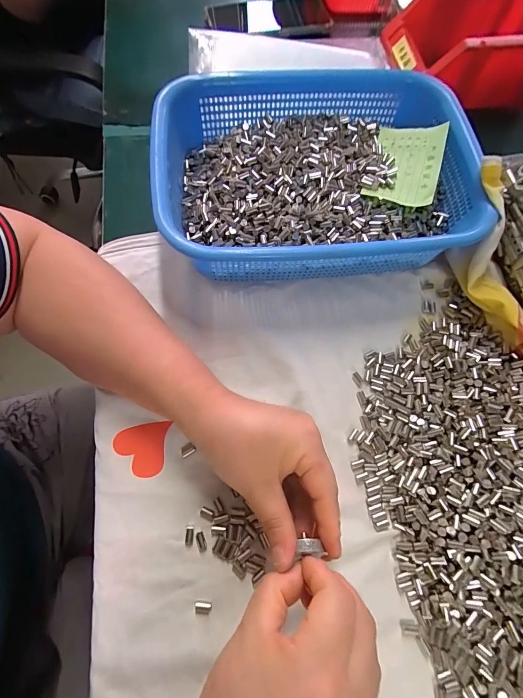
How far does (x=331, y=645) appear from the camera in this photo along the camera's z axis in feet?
0.492

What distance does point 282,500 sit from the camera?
0.208 metres

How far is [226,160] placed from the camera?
1.052ft

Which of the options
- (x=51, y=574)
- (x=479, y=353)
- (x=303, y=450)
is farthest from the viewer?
(x=51, y=574)

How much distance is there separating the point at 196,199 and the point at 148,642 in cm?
35.3

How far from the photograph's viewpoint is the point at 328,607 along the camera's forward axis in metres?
0.163

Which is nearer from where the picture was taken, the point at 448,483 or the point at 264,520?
the point at 264,520

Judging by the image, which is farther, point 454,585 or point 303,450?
point 454,585

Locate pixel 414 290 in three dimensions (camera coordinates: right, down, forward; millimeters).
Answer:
(152, -58, 330)

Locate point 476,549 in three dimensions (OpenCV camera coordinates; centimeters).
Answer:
(15.3, 14.3, 23.7)

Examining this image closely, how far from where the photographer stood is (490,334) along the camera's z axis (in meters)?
0.301

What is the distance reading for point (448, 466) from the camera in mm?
259

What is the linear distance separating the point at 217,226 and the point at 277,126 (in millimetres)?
140

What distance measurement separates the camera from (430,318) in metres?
0.320

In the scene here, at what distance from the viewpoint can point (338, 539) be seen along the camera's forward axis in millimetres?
203

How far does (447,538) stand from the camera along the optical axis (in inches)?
9.53

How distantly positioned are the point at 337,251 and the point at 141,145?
28.6cm

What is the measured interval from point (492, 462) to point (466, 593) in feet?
0.307

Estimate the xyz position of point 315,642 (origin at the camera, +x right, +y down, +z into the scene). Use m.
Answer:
(0.025, 0.133, 0.151)

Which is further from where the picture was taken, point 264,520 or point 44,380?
point 44,380

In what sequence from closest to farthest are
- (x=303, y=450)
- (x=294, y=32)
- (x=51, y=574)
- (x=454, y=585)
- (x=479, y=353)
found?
(x=303, y=450) → (x=454, y=585) → (x=479, y=353) → (x=51, y=574) → (x=294, y=32)

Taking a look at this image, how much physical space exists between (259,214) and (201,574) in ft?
0.969

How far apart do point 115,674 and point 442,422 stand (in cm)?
29.5
